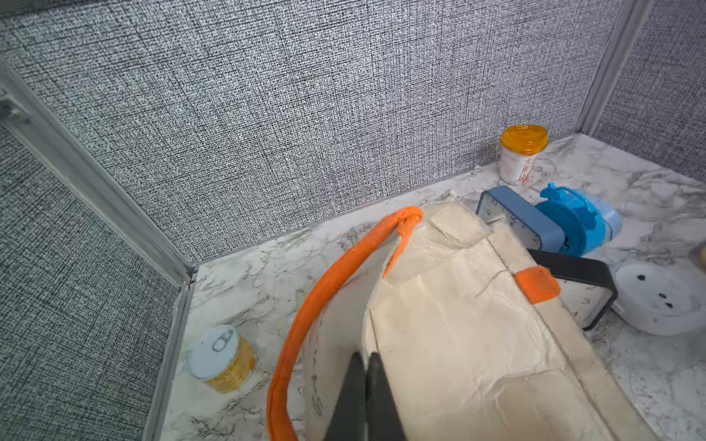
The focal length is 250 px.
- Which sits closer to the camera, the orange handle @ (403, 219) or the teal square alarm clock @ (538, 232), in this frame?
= orange handle
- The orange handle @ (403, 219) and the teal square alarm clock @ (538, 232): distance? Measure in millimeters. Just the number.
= 311
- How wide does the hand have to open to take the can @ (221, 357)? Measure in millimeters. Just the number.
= 90
